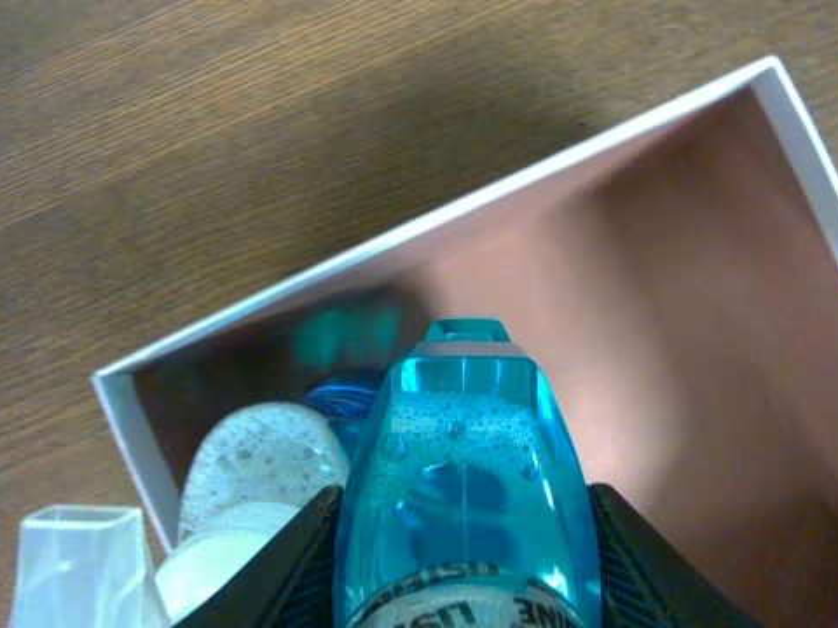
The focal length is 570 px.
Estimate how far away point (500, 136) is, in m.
0.234
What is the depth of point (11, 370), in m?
0.245
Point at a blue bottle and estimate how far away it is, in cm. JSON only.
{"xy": [465, 534], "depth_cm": 7.2}
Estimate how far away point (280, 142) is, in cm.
23.9
